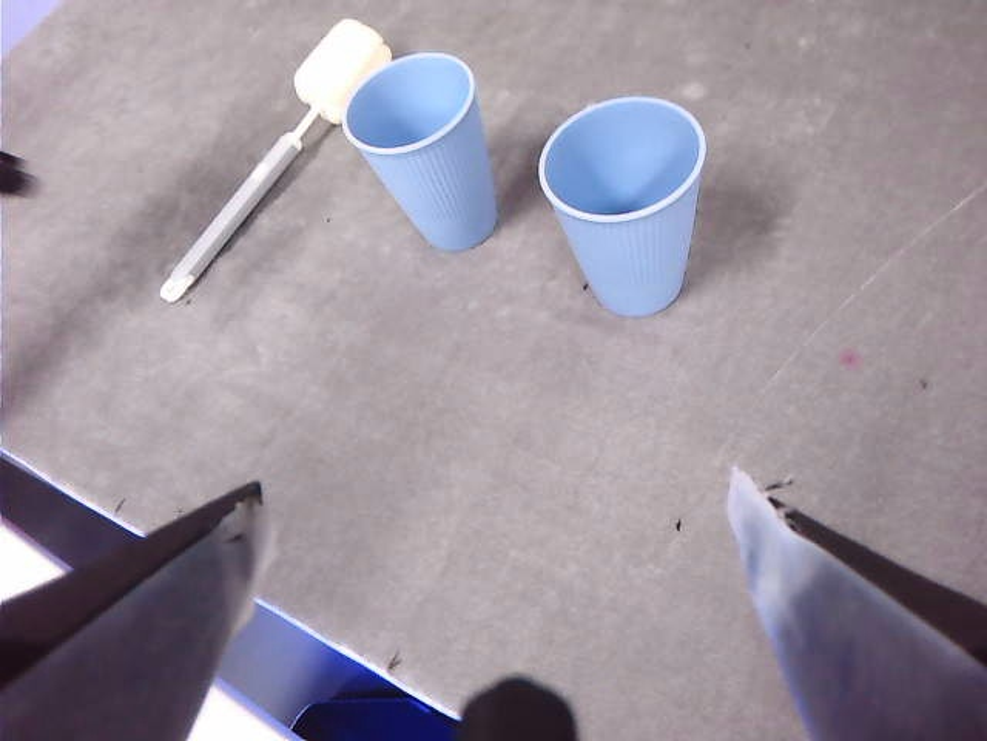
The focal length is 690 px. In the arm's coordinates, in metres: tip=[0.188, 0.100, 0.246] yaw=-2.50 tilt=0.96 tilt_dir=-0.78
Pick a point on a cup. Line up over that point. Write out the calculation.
Cup: pixel (622, 165)
Going straight down, the gripper lands at: (602, 694)
Gap right in the image ≈ 0.036 m
Gap up in the image ≈ 0.262 m
Image right, in the arm's axes = (cos(yaw), sin(yaw)) = (cos(-2.50), sin(-2.50)) = (-0.801, -0.598)
Image up, in the arm's axes = (-sin(yaw), cos(yaw)) = (0.598, -0.801)
Move = gap right × image right + gap up × image up = 0.036 × (-0.801, -0.598) + 0.262 × (0.598, -0.801) = (0.128, -0.231) m
New position = tip + move = (0.188, 0.100) + (0.128, -0.231) = (0.316, -0.131) m
Length of the move = √(0.128² + (-0.231)²) = 0.264 m
Lined up already (within 0.02 m)? 0.264 ≥ 0.02, so no
